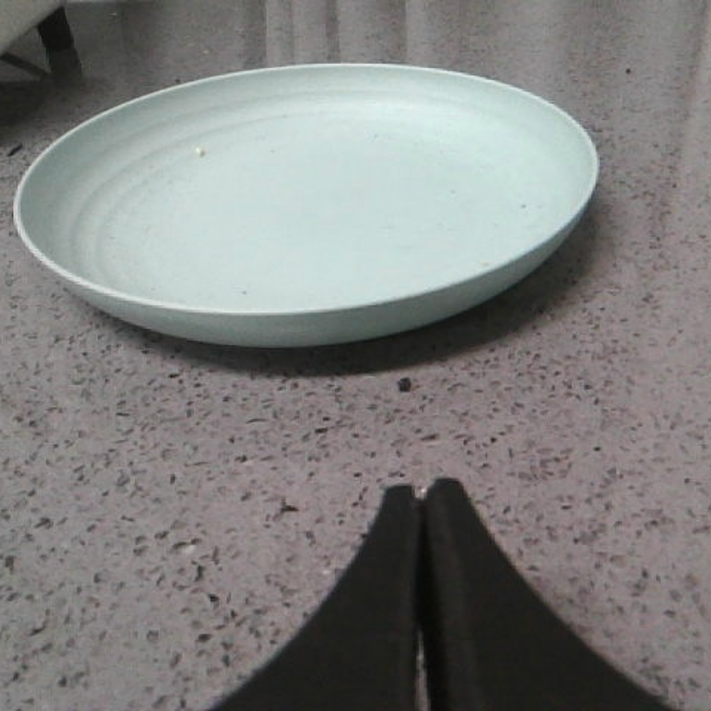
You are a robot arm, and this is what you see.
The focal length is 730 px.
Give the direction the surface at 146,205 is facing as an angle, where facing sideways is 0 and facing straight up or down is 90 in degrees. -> 87°.
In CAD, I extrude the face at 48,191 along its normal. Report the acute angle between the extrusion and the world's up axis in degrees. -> 60°.
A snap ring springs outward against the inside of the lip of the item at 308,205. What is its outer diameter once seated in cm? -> 20 cm.
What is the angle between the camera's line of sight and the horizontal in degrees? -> 38°.
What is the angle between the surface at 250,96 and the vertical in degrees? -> 40°.
